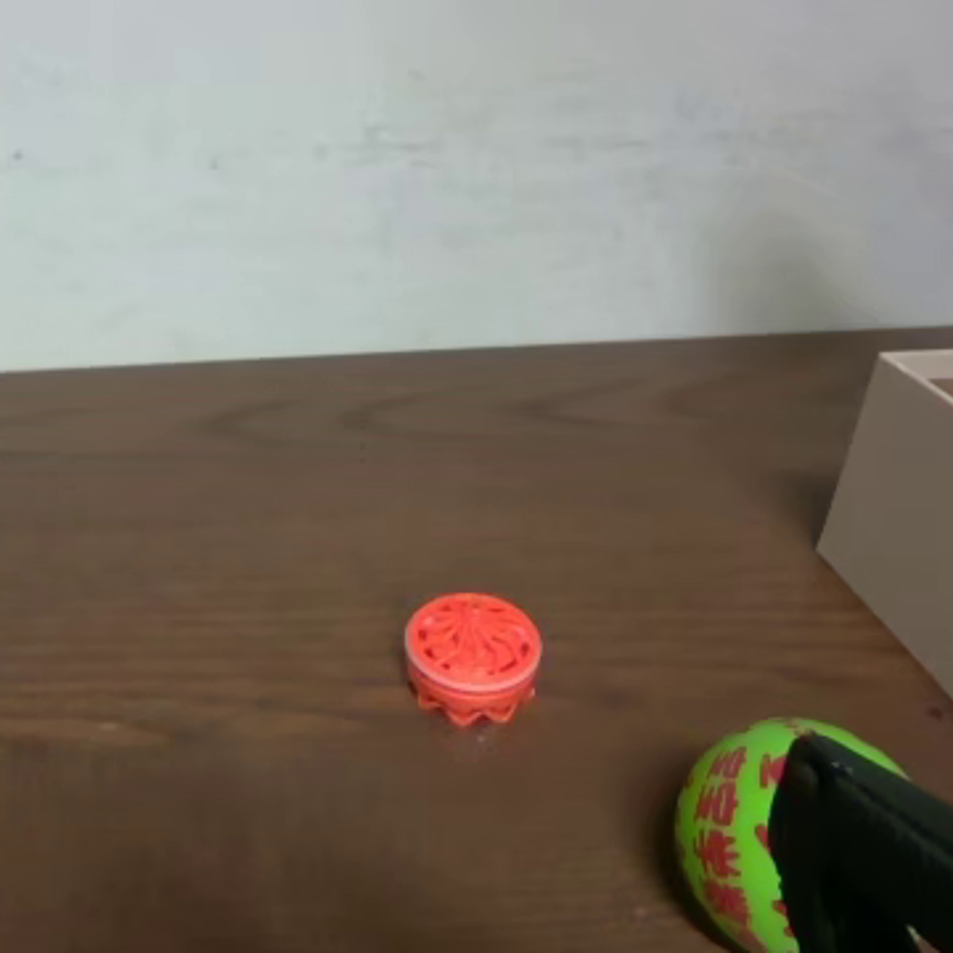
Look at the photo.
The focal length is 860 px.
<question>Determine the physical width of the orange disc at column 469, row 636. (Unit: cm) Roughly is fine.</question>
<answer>5</answer>
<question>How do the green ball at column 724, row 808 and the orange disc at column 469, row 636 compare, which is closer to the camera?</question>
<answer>green ball</answer>
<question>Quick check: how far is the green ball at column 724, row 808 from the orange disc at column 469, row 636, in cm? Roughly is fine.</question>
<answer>12</answer>
